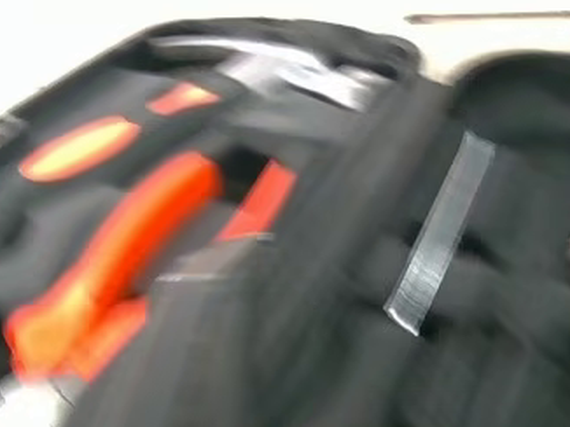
Q: Along the viewing direction, how far away is the surface at (x=385, y=331)? (in cm)
A: 15.8 cm
Q: What distance is the surface at (x=514, y=307) from the camera at? (in cm)
A: 15.8 cm
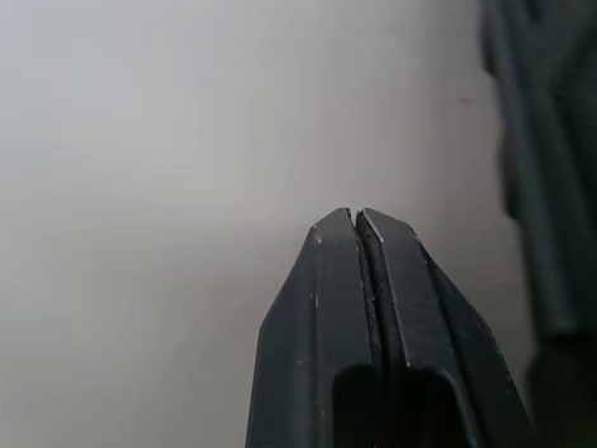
Q: Along the viewing direction, how far away is the surface at (x=388, y=237)? (in cm)
A: 7.6 cm
Q: What distance is the surface at (x=264, y=338) from the camera at? (in cm)
A: 6.4 cm
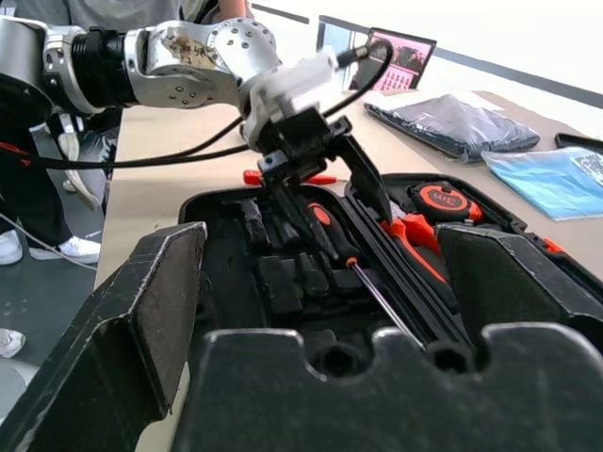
Q: Along the viewing direction, how far away is the surface at (x=303, y=130)? (in cm)
A: 26.2 cm
Q: What distance is the surface at (x=383, y=120) from the camera at? (in cm)
A: 61.8 cm
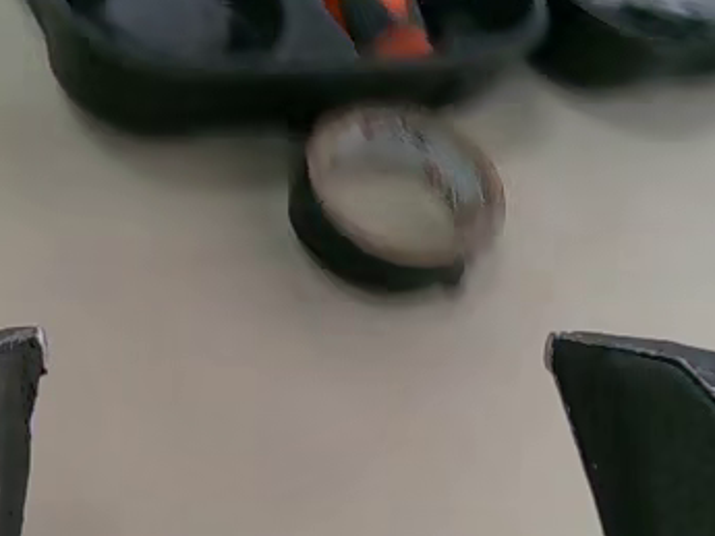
Q: Along the viewing direction, how far away is the surface at (x=15, y=135)? (in cm)
A: 19.5 cm
Q: What distance is the surface at (x=235, y=251) from the camera at? (in cm)
A: 19.5 cm
